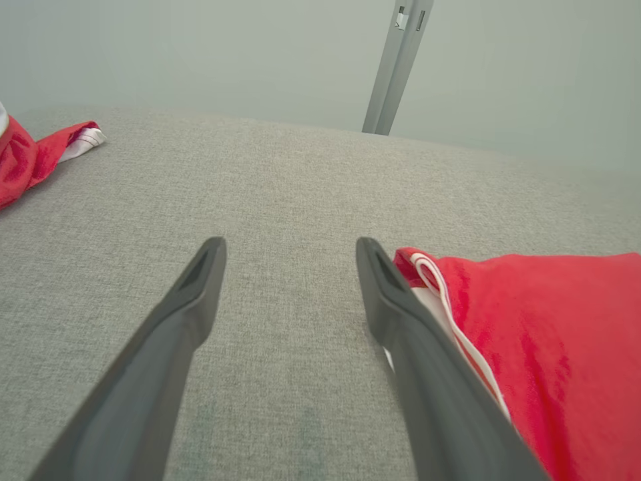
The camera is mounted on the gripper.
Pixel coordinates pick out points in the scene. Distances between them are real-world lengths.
dist the spot at x=344, y=289 to the spot at x=382, y=446	8.7 cm.
the spot at x=99, y=23 camera range	55.8 cm.
range offset the spot at x=39, y=118 behind the spot at x=408, y=333	25.1 cm.
camera depth of the spot at x=299, y=119	72.3 cm.
the spot at x=633, y=394 depth (from camera)	16.8 cm.
